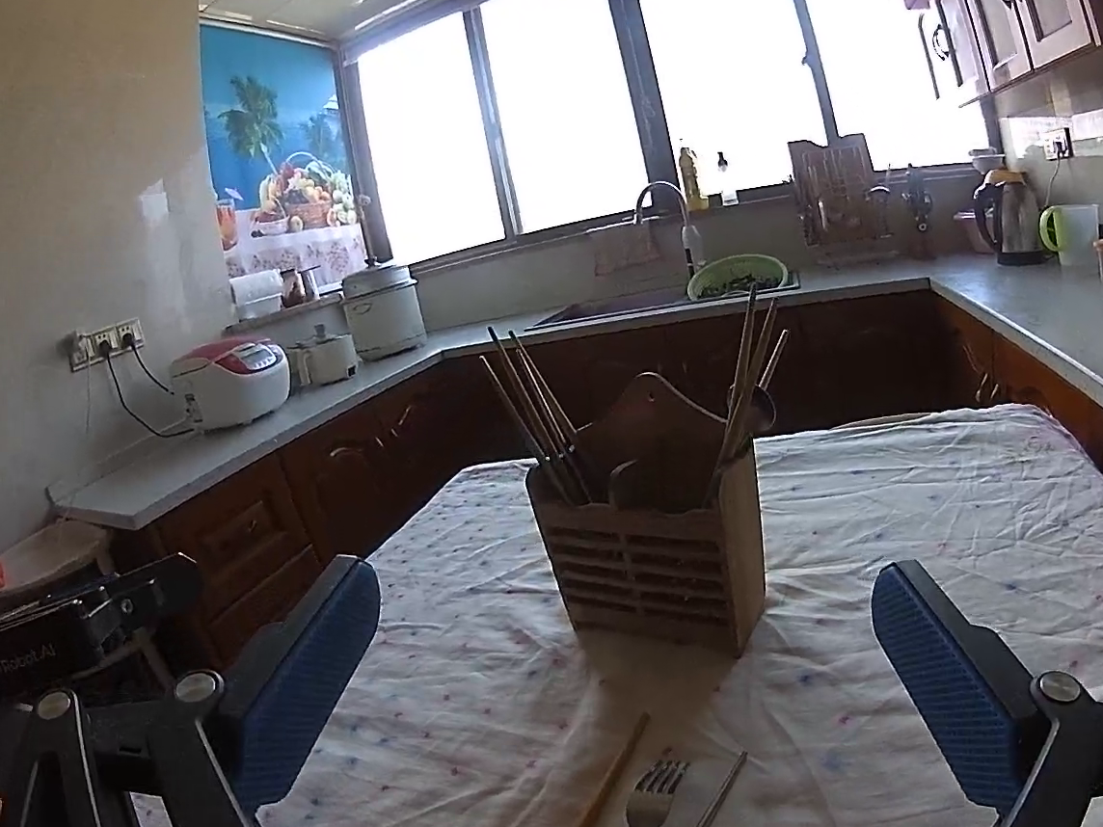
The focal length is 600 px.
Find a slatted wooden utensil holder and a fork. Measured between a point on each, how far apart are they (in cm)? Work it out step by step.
Slatted wooden utensil holder: pixel (644, 564), depth: about 38.8 cm
Fork: pixel (649, 804), depth: about 25.9 cm
Gap across the image: about 10.3 cm
Depth gap = 38.8 - 25.9 = 12.9 cm
Distance = sqrt(gap across the image^2 + depth gap^2) = sqrt(10.3^2 + 12.9^2) = 16.5 cm
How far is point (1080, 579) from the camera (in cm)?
32.5
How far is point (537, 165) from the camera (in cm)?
231.8
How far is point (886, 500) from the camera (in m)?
0.523
